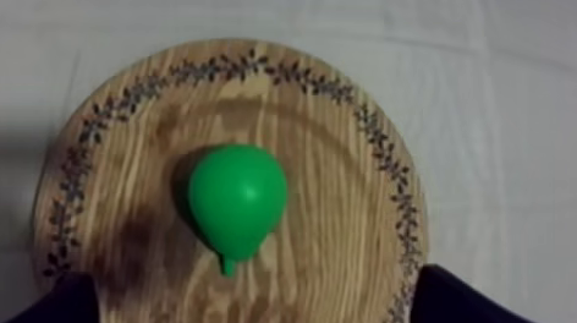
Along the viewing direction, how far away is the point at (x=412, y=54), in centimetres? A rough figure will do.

Approximately 46 centimetres.

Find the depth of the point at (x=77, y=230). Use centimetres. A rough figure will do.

Depth: 32 centimetres.

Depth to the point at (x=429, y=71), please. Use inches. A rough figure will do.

Around 18 inches.

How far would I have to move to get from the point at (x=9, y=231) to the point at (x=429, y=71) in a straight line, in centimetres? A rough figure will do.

Approximately 41 centimetres.

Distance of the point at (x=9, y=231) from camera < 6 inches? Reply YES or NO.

NO

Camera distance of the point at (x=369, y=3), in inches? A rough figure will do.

Estimated at 18 inches.

